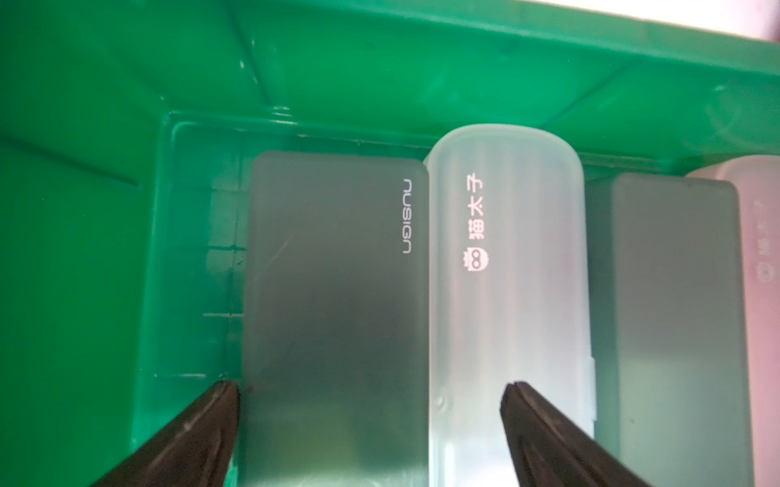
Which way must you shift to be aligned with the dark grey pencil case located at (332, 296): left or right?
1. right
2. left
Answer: 2.
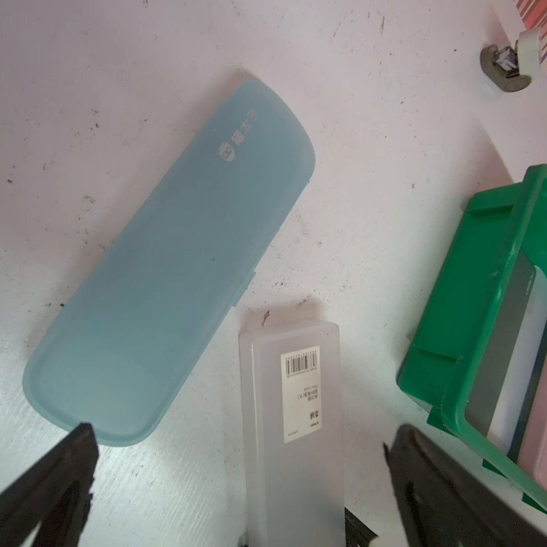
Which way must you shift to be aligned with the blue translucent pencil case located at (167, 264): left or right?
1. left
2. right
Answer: 1.
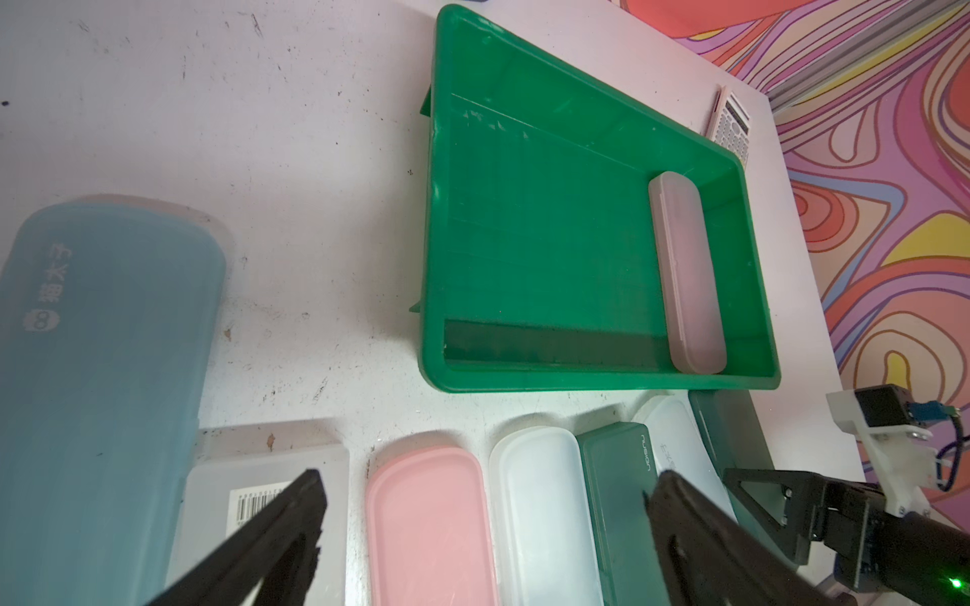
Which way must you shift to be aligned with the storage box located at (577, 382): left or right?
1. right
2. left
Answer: 1.
